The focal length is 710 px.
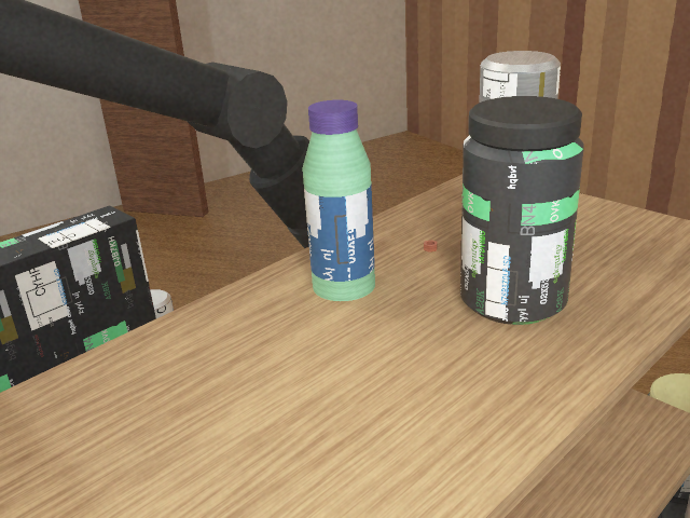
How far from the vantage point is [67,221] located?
80.2cm

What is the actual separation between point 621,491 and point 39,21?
1.745ft

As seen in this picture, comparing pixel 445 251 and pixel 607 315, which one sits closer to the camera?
pixel 607 315

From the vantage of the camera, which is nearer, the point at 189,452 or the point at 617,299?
the point at 189,452

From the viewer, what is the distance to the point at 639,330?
0.419m

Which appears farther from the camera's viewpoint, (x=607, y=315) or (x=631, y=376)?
(x=607, y=315)

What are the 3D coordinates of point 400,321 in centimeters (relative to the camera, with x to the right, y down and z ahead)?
(3.5, 3.9, 44.3)

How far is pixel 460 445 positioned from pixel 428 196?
0.313 metres

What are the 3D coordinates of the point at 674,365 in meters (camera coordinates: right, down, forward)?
(1.046, 0.337, 2.247)

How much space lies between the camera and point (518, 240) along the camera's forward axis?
1.311 ft

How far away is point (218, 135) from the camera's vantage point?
0.633 metres

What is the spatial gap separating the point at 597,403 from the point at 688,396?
450 millimetres

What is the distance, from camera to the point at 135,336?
0.444 metres

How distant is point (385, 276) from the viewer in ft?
1.624

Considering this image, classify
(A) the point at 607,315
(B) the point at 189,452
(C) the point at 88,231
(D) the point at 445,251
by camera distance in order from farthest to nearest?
(C) the point at 88,231 → (D) the point at 445,251 → (A) the point at 607,315 → (B) the point at 189,452

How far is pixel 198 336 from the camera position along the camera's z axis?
0.440 metres

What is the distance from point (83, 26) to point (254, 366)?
0.273 m

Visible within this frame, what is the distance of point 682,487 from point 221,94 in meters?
0.617

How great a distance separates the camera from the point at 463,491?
1.034 ft

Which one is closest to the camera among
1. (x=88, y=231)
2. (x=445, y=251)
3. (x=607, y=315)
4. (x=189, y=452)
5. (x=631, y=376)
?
(x=189, y=452)

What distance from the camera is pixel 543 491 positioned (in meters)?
0.540

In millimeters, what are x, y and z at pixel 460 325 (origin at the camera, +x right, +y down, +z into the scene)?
(71, 41, 435)

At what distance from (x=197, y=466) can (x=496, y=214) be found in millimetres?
208
